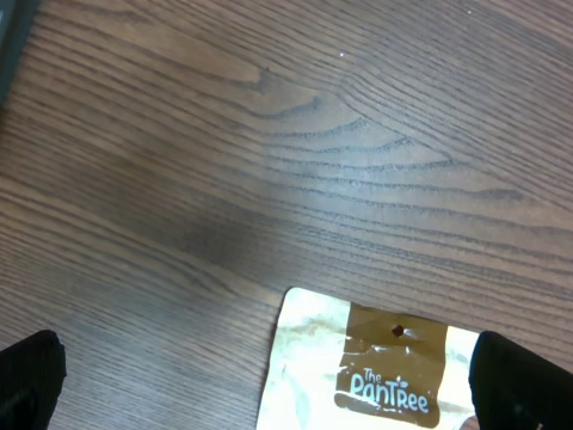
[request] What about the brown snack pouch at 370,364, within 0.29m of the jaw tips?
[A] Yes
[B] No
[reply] A
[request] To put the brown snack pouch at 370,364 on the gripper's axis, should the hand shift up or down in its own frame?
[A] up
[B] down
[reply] B
